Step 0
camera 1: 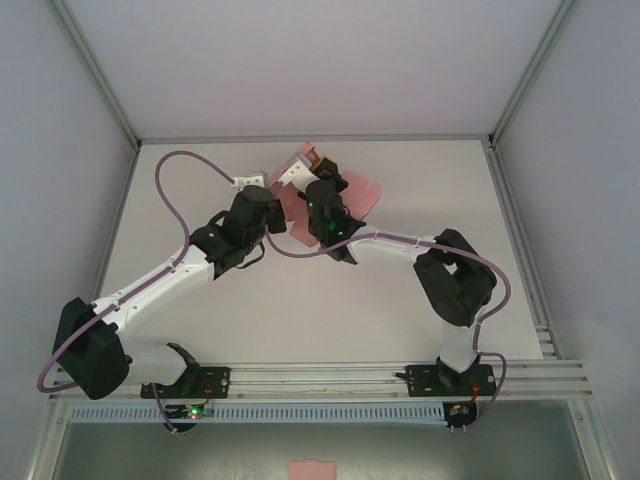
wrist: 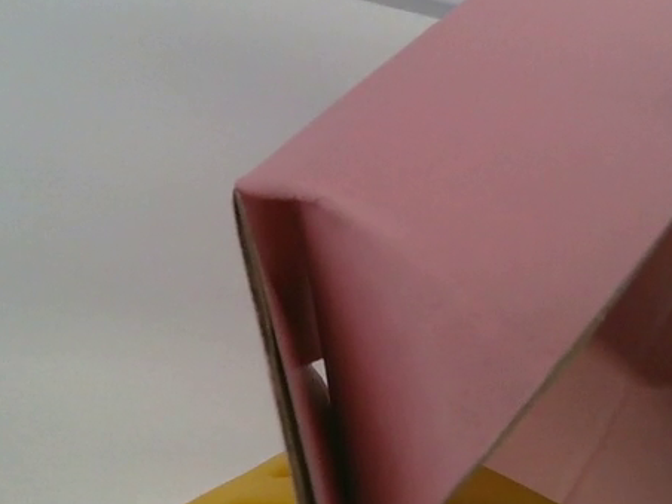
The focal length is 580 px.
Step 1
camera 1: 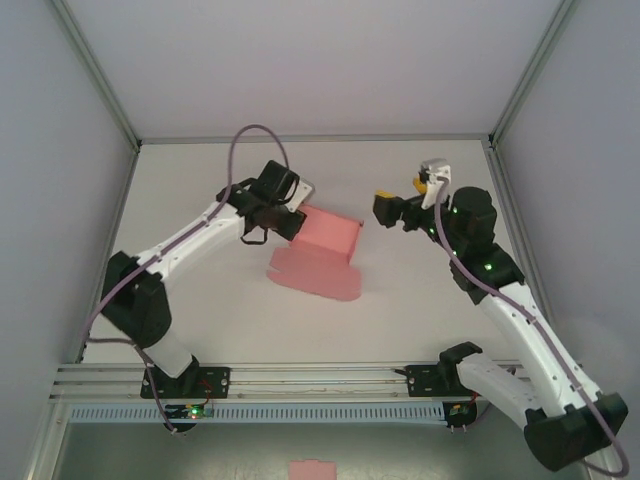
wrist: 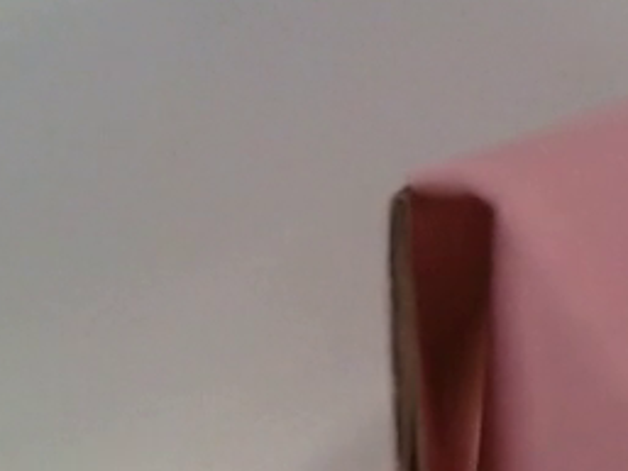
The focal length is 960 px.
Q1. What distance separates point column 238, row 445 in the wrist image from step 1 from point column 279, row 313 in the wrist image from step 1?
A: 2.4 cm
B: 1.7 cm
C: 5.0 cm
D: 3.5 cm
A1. D

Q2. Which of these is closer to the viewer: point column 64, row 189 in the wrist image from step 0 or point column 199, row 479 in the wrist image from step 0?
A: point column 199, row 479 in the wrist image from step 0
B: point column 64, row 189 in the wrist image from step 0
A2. A

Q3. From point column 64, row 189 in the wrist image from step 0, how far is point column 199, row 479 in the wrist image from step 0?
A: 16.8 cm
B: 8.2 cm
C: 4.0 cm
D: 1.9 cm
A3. A

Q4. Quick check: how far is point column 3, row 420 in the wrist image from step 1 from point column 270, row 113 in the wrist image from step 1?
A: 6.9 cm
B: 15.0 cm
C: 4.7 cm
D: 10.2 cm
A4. D

